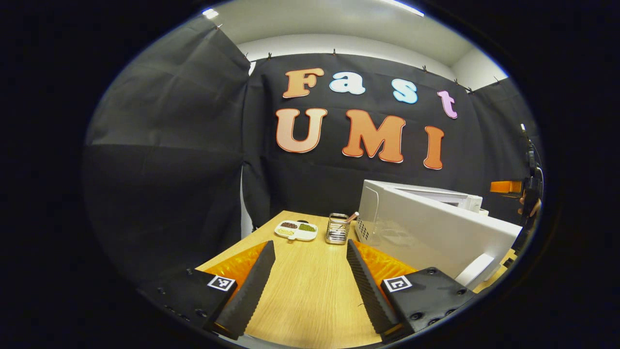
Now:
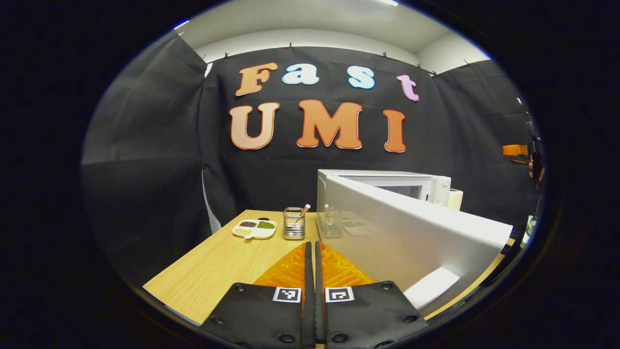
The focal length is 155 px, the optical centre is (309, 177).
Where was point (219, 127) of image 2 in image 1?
[263, 127]
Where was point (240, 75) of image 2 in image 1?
[286, 78]
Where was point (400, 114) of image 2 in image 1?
[439, 131]
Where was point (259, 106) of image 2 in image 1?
[307, 111]
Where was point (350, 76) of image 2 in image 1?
[395, 89]
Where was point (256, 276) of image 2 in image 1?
[302, 276]
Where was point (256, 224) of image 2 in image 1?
[297, 226]
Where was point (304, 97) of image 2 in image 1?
[352, 107]
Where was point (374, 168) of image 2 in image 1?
[411, 182]
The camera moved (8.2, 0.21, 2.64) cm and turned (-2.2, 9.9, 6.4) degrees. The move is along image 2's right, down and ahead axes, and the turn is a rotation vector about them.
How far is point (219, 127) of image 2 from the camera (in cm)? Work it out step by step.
Match in image 1: (263, 127)
Lens distortion: too large to triangulate
Depth by eye ≈ 82.5 cm
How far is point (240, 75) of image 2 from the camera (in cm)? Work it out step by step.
Match in image 1: (286, 78)
Lens distortion: too large to triangulate
Depth by eye ≈ 75.2 cm
